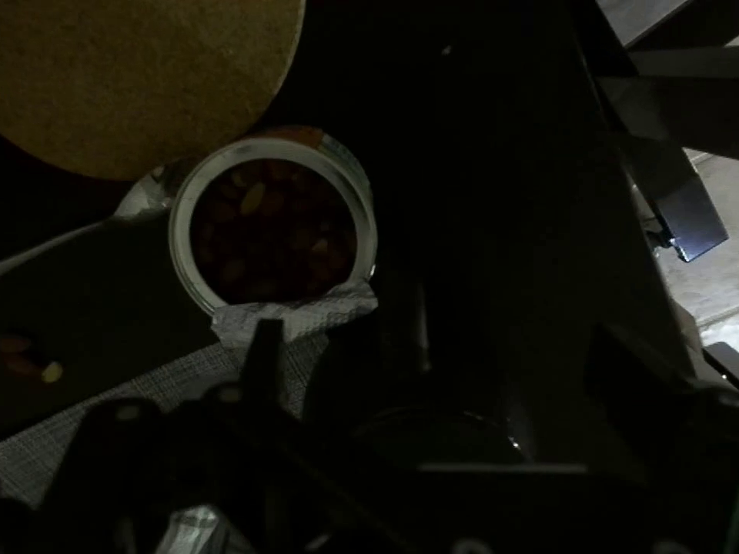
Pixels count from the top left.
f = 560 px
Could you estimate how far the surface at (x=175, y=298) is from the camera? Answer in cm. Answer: Around 30.3 centimetres
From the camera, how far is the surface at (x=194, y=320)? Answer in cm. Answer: Around 30.8 centimetres
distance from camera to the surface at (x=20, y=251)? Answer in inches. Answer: Around 11.6 inches
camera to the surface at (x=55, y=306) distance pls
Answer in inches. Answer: Around 12.0 inches
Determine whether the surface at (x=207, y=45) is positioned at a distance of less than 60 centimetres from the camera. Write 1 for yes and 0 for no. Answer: 1
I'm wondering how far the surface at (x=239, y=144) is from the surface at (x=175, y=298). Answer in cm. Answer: Around 11.9 centimetres
